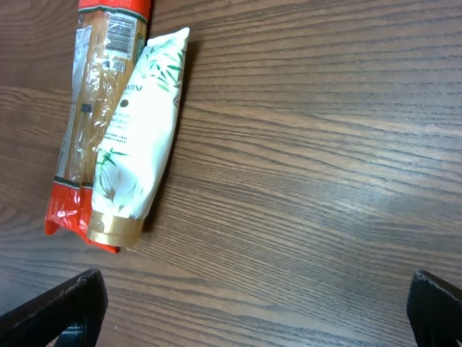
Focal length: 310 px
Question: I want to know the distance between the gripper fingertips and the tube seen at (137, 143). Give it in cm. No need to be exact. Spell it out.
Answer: twenty-three centimetres

